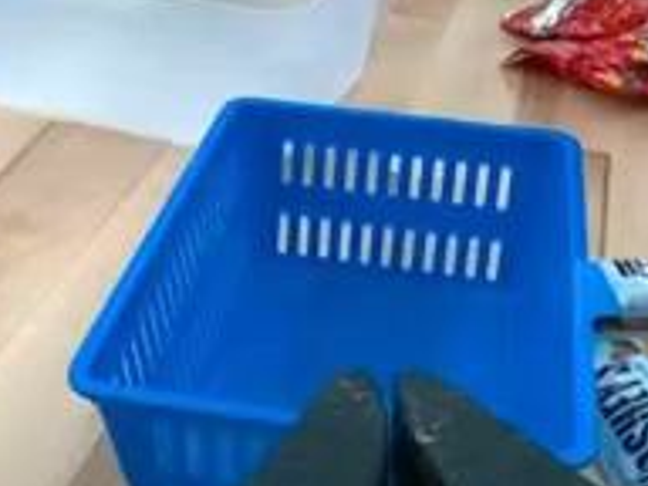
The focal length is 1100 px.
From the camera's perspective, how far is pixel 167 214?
11.62 inches

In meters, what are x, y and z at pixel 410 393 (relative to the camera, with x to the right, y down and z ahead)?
(0.008, 0.013, 0.099)

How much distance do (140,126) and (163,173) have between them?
0.034 metres

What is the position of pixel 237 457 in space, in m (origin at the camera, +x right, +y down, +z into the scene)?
(-0.019, 0.046, 0.237)

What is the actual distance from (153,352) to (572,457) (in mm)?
110

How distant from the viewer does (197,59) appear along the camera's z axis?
422 mm

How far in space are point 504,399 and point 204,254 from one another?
9.7cm

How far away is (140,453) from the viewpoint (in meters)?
0.243

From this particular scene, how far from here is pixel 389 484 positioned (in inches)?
3.40

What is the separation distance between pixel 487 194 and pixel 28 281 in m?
0.154

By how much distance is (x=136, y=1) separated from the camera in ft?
1.363

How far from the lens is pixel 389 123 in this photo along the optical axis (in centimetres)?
34.8

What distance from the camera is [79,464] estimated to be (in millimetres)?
293

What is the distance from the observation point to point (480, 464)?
0.083 m

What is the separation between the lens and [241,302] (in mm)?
350

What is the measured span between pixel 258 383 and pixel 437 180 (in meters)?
0.088

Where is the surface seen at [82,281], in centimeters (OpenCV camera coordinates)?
(-8.1, 1.3, 36.4)

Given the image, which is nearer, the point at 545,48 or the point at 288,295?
the point at 288,295

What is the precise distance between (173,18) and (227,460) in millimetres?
223
